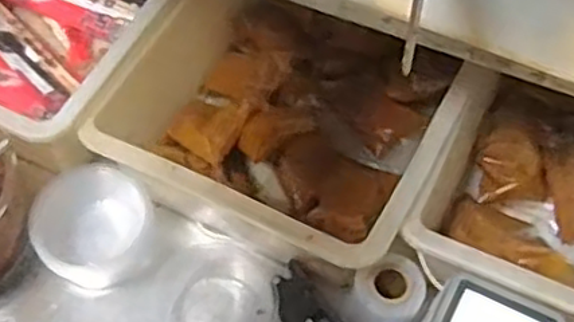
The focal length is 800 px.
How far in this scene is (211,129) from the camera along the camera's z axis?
2.342ft

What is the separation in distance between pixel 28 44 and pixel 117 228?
257mm

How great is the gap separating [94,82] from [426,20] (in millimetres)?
323

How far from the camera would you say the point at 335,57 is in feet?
2.608

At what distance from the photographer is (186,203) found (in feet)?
2.391

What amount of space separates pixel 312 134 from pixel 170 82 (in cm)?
14.6

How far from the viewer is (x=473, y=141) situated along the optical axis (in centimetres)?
76.6

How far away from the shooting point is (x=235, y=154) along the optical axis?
2.411ft

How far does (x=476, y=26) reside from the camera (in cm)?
44.6

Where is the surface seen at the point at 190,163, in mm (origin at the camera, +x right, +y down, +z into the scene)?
(-88, 2, 717)

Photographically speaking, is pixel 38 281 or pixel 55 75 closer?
pixel 38 281

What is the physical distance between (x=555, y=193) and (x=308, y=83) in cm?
25.3

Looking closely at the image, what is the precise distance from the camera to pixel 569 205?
2.328ft

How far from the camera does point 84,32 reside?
33.06 inches

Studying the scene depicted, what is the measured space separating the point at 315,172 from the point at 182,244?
139mm

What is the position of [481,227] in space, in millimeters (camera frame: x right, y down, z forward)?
(169, 58, 716)

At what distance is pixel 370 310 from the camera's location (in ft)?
2.099

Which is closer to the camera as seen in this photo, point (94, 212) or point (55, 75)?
point (94, 212)

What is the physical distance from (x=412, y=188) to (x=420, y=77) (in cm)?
18.1

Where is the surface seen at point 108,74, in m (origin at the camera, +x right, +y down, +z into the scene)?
(-0.154, -0.075, 0.672)
